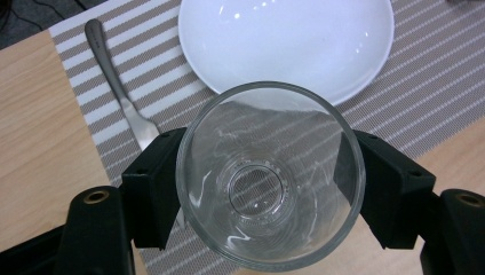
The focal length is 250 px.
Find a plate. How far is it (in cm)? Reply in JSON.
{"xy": [312, 44], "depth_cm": 23.8}
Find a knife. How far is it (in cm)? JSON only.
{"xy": [143, 127], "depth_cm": 22.4}
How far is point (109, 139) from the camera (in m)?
0.226
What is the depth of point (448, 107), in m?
0.221
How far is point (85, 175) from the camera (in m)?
0.218
